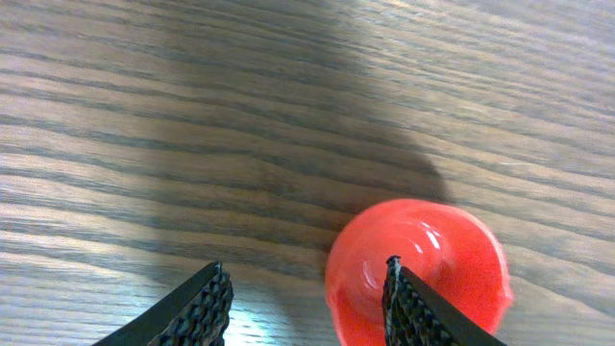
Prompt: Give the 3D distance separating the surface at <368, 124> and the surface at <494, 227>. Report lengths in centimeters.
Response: 7.9 cm.

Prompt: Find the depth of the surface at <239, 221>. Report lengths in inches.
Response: 5.1 in.

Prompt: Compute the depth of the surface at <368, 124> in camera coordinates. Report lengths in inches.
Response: 5.5 in.

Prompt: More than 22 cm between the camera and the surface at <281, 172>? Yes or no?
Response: No.

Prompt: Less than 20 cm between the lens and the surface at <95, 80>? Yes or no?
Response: Yes.

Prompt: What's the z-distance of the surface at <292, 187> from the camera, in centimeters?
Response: 13.4 cm.

